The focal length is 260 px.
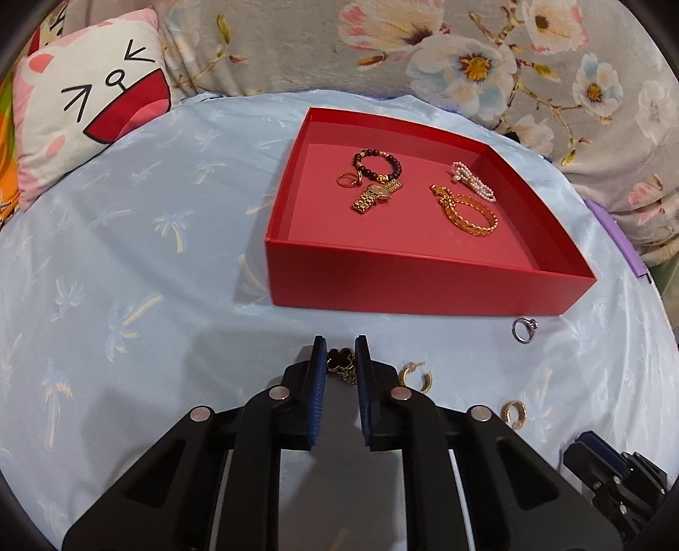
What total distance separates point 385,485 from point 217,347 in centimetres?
10.8

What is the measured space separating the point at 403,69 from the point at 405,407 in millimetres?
535

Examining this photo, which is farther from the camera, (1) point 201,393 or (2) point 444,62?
(2) point 444,62

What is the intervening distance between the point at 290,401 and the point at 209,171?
244 mm

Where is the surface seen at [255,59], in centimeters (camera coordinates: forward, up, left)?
(35.6, 41.7, 16.2)

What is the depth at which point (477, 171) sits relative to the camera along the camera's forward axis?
311mm

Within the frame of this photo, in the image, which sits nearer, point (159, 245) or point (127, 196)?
point (159, 245)

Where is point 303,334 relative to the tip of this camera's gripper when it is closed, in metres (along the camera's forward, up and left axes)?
(0.005, 0.003, 0.019)

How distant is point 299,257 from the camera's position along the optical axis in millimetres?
113

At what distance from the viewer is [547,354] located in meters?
0.144

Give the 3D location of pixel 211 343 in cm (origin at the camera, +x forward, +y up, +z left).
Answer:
(12.3, -3.6, 6.7)

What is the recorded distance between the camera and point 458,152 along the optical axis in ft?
0.972

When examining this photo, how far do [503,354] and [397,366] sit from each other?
0.078m

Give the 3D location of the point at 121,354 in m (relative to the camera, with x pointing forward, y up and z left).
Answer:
(0.105, -0.045, 0.124)

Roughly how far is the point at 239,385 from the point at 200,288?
6.7 cm

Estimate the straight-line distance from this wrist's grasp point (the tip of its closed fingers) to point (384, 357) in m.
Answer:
0.026

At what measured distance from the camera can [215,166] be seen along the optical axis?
237 mm

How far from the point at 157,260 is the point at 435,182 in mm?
282

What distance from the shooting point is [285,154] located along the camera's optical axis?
0.268 m

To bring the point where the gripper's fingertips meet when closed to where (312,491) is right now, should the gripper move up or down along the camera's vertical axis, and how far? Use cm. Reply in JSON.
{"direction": "down", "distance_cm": 5.9}

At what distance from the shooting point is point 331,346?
0.133 meters

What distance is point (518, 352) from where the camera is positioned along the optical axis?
14.3 centimetres

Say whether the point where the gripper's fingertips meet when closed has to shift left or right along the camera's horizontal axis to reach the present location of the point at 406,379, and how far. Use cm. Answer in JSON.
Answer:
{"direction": "right", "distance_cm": 3.5}

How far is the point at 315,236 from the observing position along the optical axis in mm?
185

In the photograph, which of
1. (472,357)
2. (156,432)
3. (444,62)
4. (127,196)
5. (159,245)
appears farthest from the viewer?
(444,62)

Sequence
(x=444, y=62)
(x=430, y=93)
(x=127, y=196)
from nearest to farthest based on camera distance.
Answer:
(x=127, y=196) → (x=444, y=62) → (x=430, y=93)

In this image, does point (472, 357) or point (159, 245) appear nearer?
point (472, 357)
